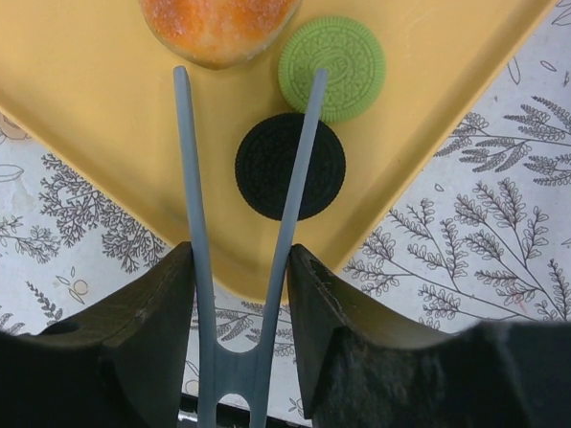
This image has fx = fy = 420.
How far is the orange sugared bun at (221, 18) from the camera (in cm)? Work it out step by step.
Physical size ≈ 5.5 cm
Edges: (146, 18), (288, 18)
Size in the image = 288 − 146 = 142 px
Depth = focal length × physical size ÷ size in the image = 420 × 5.5 ÷ 142 = 16.3 cm
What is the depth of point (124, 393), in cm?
6.1
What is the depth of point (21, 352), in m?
0.040
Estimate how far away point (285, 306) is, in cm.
19.0
